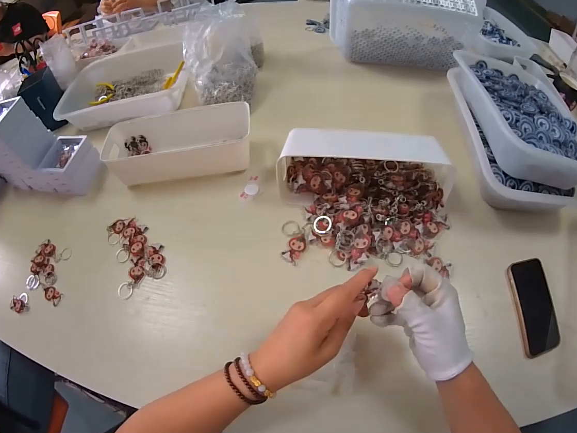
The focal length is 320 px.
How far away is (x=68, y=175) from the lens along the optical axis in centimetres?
46.4

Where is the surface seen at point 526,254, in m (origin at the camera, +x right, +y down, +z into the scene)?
(0.372, 0.064, 0.390)

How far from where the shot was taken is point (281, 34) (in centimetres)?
77.9

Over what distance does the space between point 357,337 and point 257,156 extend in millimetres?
337

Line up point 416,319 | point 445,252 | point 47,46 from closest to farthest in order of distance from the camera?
point 416,319
point 445,252
point 47,46

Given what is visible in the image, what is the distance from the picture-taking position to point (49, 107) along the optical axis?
572 millimetres

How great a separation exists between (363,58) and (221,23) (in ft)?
1.089

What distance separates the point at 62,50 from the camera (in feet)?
1.843

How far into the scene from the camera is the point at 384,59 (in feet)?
2.130

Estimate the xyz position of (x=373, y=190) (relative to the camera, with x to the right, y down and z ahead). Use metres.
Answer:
(0.126, -0.037, 0.458)

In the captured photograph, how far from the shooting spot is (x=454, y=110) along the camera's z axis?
0.589 metres

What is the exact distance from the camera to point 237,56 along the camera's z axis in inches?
23.09

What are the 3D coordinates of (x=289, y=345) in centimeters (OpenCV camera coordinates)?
(0.3, 11.5, 26.9)

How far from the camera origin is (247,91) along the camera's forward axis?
58.2 centimetres

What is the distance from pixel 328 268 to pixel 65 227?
0.458m

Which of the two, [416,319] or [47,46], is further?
[47,46]

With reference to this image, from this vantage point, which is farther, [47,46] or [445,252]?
[47,46]

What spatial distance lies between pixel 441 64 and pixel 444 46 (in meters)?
0.065

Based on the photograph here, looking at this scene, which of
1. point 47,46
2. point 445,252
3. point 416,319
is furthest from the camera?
point 47,46

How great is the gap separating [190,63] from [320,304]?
20.82 inches

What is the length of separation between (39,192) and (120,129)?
0.809 feet

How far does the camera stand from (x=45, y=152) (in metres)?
0.469
